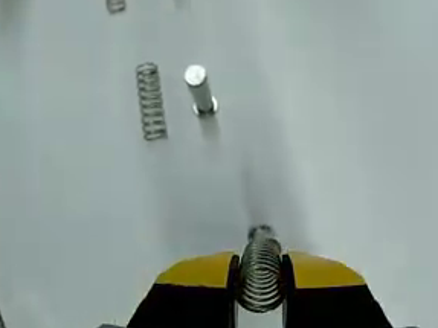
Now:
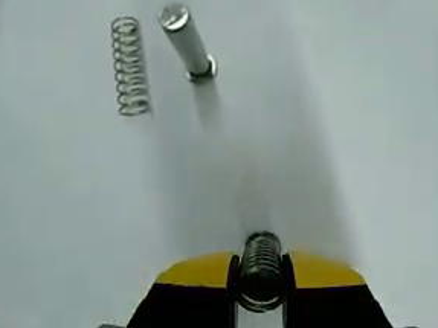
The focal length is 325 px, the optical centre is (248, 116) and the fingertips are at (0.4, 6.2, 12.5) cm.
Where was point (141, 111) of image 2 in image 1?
[159, 137]
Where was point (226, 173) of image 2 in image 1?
[224, 187]
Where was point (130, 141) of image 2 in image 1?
[146, 163]
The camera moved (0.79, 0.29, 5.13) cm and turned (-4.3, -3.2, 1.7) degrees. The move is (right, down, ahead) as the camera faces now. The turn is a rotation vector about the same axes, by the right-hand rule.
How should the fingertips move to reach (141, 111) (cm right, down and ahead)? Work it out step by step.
Match in image 1: (159, 137)
Lens distortion: small
Without the rotation = (159, 137) rotated by (4.3, 3.2, -1.7) degrees = (179, 115)
Shift in x = 179 - 141 = 38 px
Pixels from centre = 179 - 248 = -69 px
Depth = (focal length · move right - pixels from centre · move ahead) / shift = (325 · 0.79 - (-69) · 5.13) / 38 = (256.75 - (-353.97)) / 38 = 610.72 / 38 = 16.1 cm
Right of the camera ≈ -5.5 cm
Down from the camera ≈ -0.2 cm
From the fingertips = (right, down, depth) - fingertips = (-5.5, -0.2, 16.1) - (0.4, 6.2, 12.5) = (-5.9, -6.4, 3.6) cm
Is that point where the fingertips would close? no
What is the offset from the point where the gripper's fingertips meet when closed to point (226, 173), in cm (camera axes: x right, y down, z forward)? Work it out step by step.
Match in image 1: (224, 187)
Lens distortion: small
Without the rotation = (224, 187) rotated by (4.3, 3.2, -1.7) degrees = (244, 162)
Shift in x = 244 - 226 = 18 px
Pixels from centre = 244 - 248 = -4 px
Depth = (focal length · move right - pixels from centre · move ahead) / shift = (325 · 0.79 - (-4) · 5.13) / 18 = (256.75 - (-20.52)) / 18 = 277.27 / 18 = 15.4 cm
Right of the camera = (x - centre x) · depth / focal length = (226 - 248) · 15.4 / 325 = -1.0 cm
Down from the camera = (y - centre y) · depth / focal length = (173 - 116) · 15.4 / 325 = 2.7 cm
From the fingertips = (right, down, depth) - fingertips = (-1.0, 2.7, 15.4) - (0.4, 6.2, 12.5) = (-1.4, -3.5, 2.9) cm
Is that point where the fingertips would close? no
